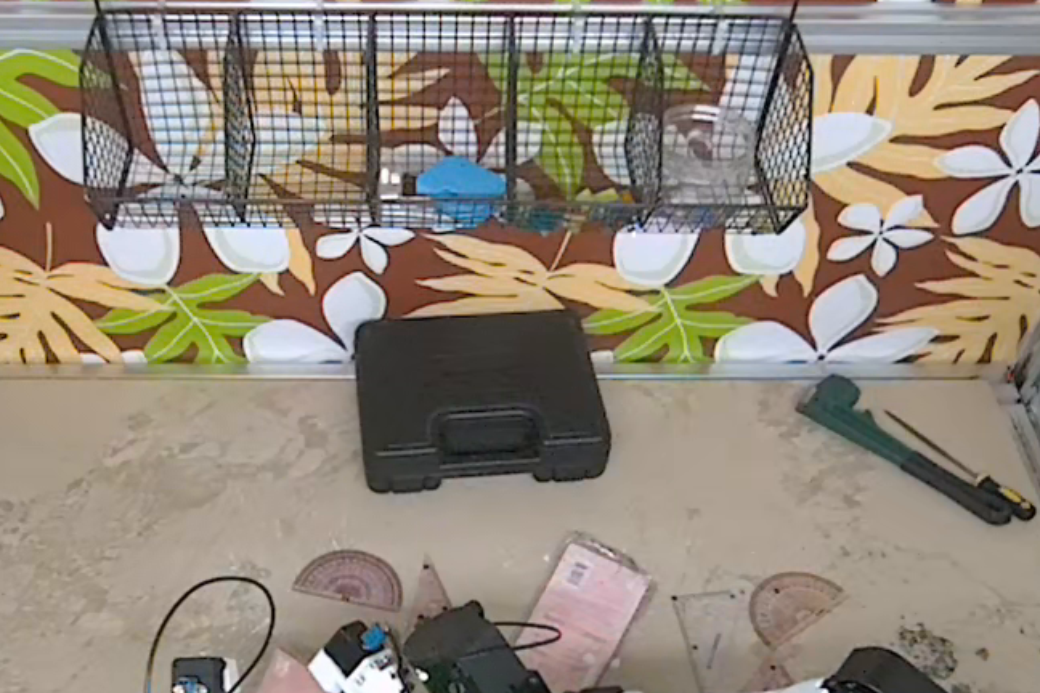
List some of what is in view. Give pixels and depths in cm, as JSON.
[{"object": "black plastic tool case", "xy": [438, 393], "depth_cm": 117.1}, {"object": "green pipe wrench", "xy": [832, 400], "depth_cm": 119.5}]
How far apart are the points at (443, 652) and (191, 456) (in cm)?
48.6
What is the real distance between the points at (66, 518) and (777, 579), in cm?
66.4
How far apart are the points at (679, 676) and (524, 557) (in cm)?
17.6
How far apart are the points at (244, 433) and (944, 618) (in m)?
0.680
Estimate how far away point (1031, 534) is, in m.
1.109
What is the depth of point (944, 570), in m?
1.086
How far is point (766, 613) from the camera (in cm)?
104.5
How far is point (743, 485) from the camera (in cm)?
114.1
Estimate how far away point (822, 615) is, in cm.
104.9
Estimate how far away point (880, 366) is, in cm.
128.1
